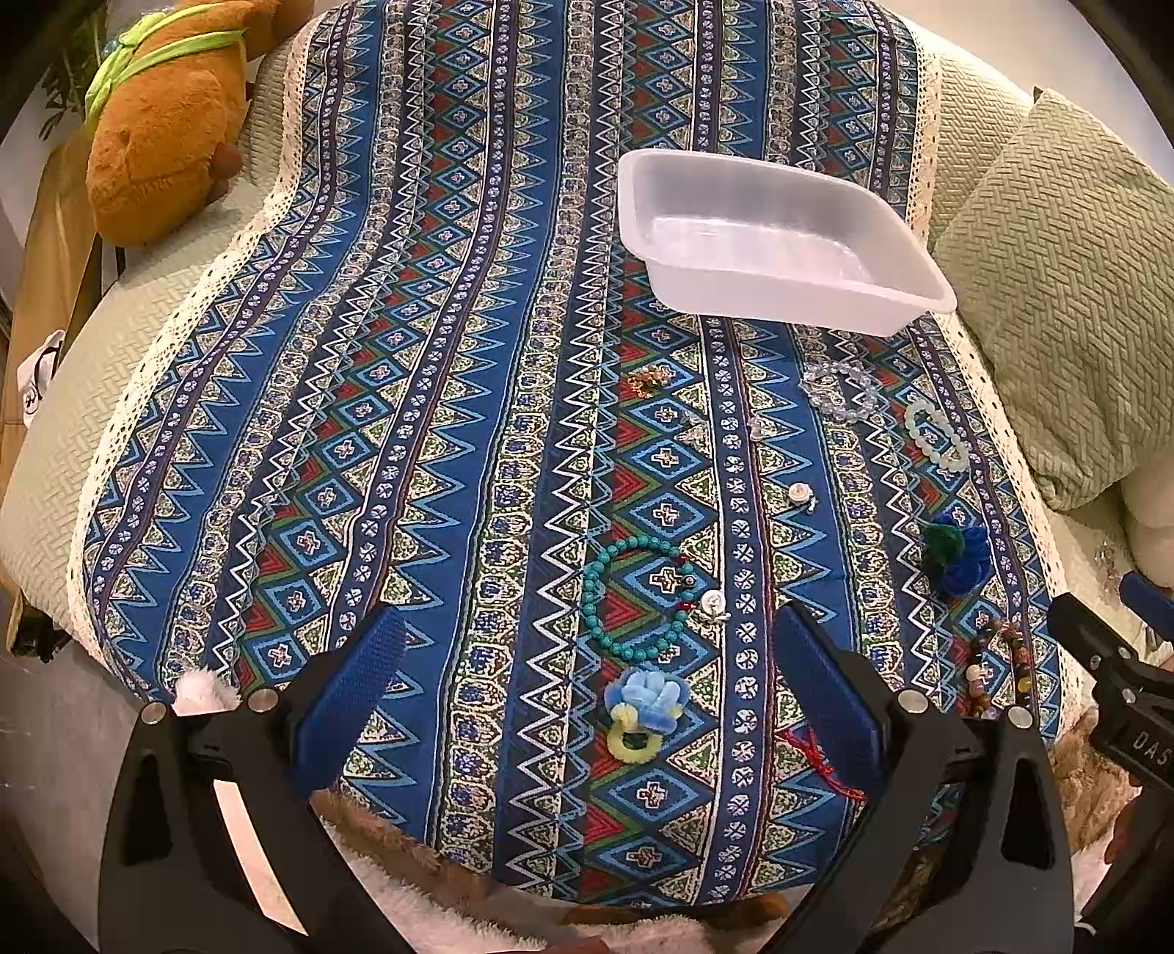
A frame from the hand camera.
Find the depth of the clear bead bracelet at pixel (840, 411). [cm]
Approximately 27.2 cm

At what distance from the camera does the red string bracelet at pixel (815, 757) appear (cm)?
Approximately 17.1 cm

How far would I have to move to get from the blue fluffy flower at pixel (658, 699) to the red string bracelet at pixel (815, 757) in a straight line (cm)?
Approximately 9.4 cm

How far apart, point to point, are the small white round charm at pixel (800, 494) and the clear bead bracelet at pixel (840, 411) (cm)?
Approximately 8.2 cm

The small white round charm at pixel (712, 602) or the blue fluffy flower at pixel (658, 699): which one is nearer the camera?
The blue fluffy flower

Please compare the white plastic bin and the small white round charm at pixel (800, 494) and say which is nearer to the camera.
The small white round charm

